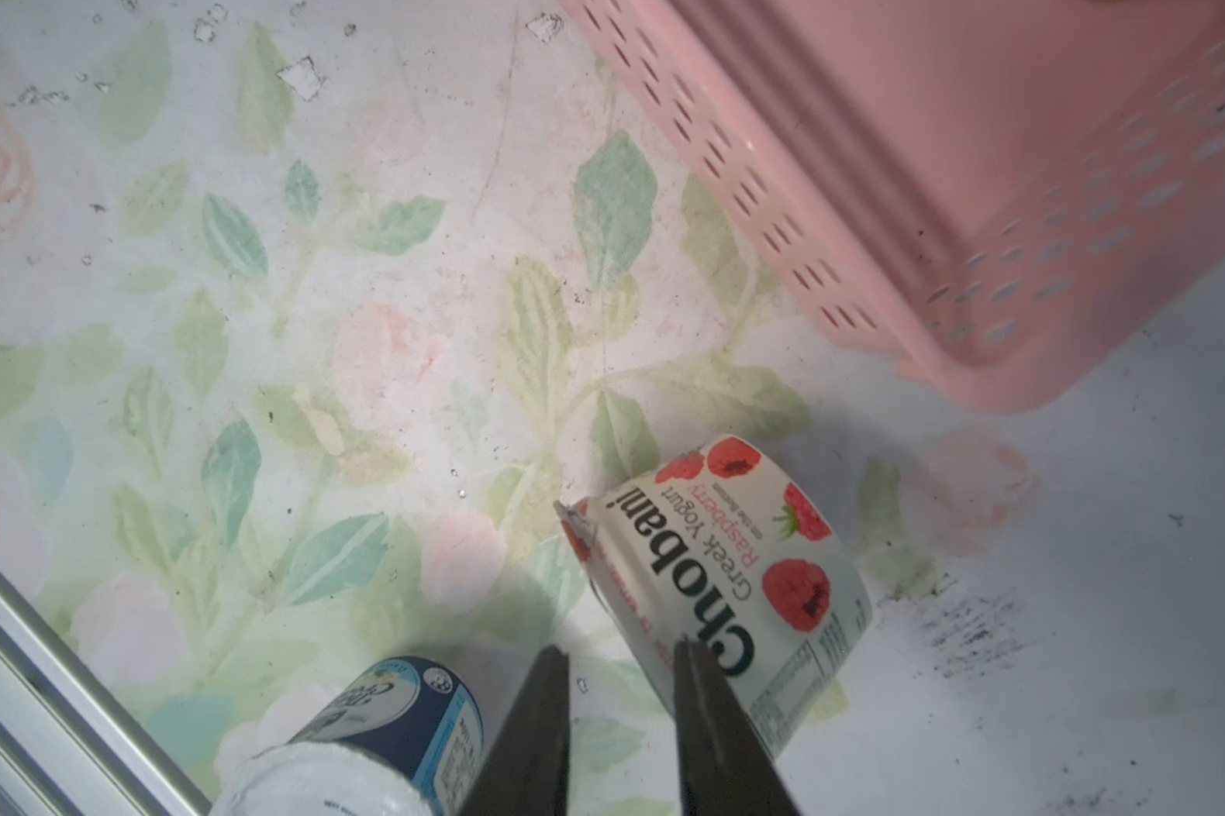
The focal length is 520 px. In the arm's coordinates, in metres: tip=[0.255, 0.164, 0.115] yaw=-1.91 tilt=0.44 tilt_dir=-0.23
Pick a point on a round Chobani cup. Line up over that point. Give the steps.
Round Chobani cup: at (388, 755)
Where the gripper would land: (626, 500)
Error right in the image ≈ -0.066 m
Error up in the image ≈ -0.053 m
Image right, in the arm's axes = (cos(yaw), sin(yaw)) = (cos(-1.91), sin(-1.91)) = (-0.333, -0.943)
Image up, in the arm's axes = (-sin(yaw), cos(yaw)) = (0.943, -0.333)
Move = error right × image right + error up × image up = -0.066 × (-0.333, -0.943) + (-0.053) × (0.943, -0.333) = (-0.028, 0.080) m
New position = tip + move = (0.255, 0.164) + (-0.028, 0.080) = (0.227, 0.244) m
Distance to move = √((-0.028)² + 0.080²) = 0.085 m
Lined up already (within 0.02 m)? 0.085 ≥ 0.02, so no
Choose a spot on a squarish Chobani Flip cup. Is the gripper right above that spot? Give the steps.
Squarish Chobani Flip cup: at (713, 556)
Where the gripper would land: (626, 500)
Error right in the image ≈ 0.021 m
Error up in the image ≈ 0.010 m (as if seen from straight overhead; perspective puts the point's pixel below the landing spot)
Image right, in the arm's axes = (cos(yaw), sin(yaw)) = (cos(-1.91), sin(-1.91)) = (-0.333, -0.943)
Image up, in the arm's axes = (-sin(yaw), cos(yaw)) = (0.943, -0.333)
Move = error right × image right + error up × image up = 0.021 × (-0.333, -0.943) + 0.010 × (0.943, -0.333) = (0.002, -0.023) m
New position = tip + move = (0.255, 0.164) + (0.002, -0.023) = (0.257, 0.141) m
Distance to move = √(0.002² + (-0.023)²) = 0.023 m
Lined up (within 0.02 m)? 0.023 ≥ 0.02, so no
